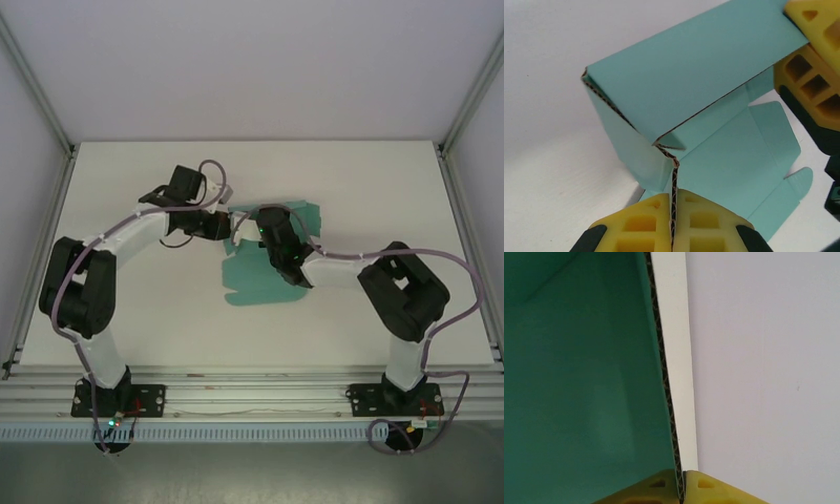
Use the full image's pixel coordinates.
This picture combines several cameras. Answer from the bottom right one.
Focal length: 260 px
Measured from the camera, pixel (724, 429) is 486 mm away.
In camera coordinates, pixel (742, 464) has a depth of 492 mm.
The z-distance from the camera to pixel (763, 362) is 417 mm.
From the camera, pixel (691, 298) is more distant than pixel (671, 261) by 72 mm.
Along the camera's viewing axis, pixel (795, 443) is 432 mm out.
